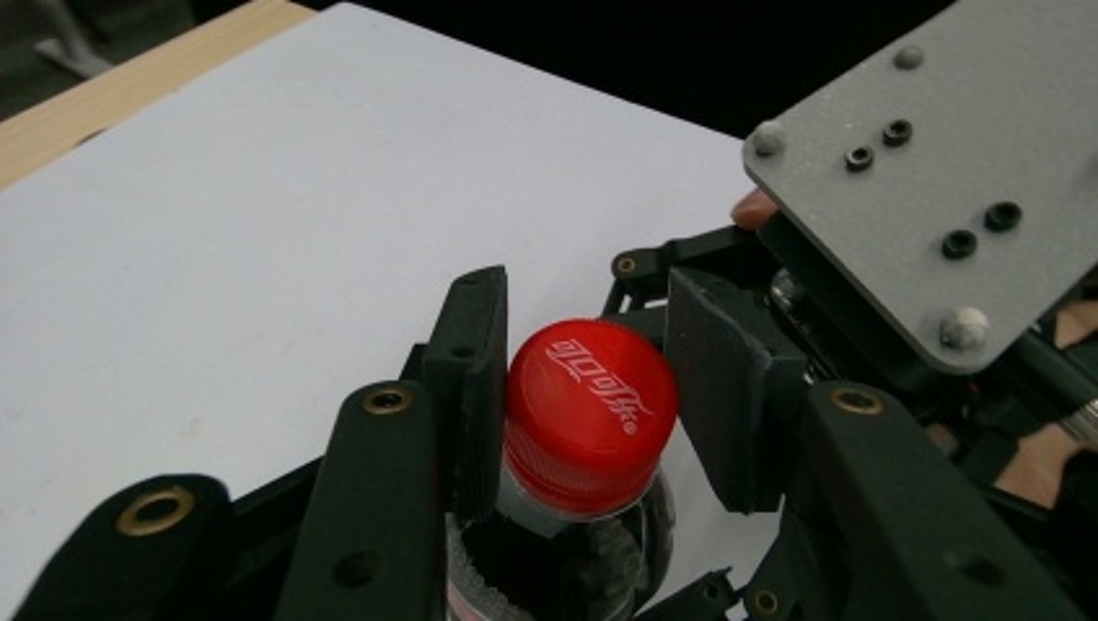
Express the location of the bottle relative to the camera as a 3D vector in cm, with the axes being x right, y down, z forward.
[0.3, 5.7, 12.9]
